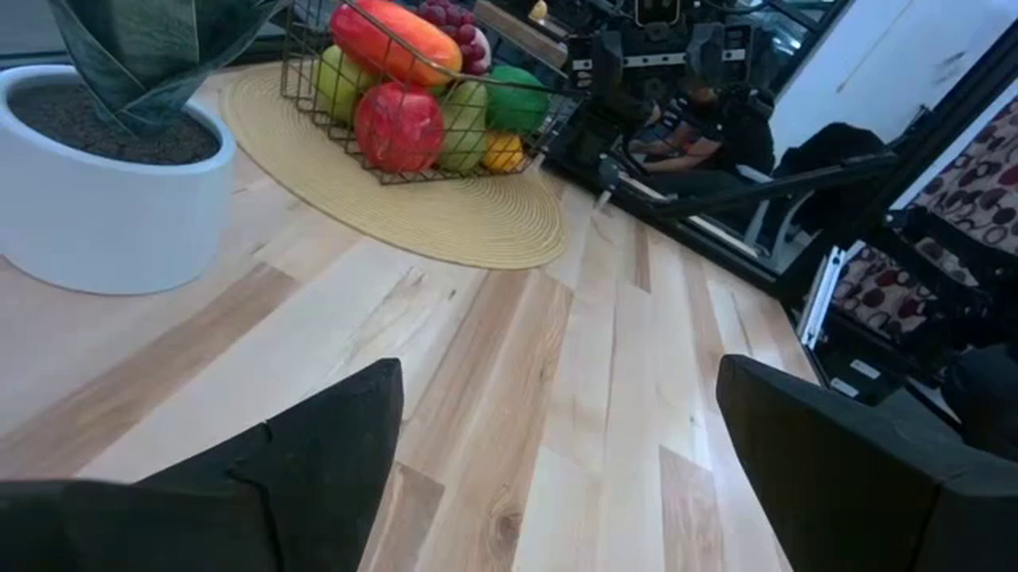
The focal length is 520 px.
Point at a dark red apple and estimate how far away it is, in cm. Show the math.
Location: (398, 119)
Endpoints: (355, 127), (442, 127)
Apparent span = 442 - 355 = 87 px
Actual span ≈ 7.9 cm
Distance from the camera = focal length × actual span / apparent span = 520 × 7.9 / 87 = 47.2 cm
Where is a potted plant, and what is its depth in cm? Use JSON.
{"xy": [118, 151], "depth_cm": 23.0}
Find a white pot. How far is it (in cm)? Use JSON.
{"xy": [112, 223], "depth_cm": 23.1}
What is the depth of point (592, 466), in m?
0.320
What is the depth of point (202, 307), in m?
0.275
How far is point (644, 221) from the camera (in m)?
0.748
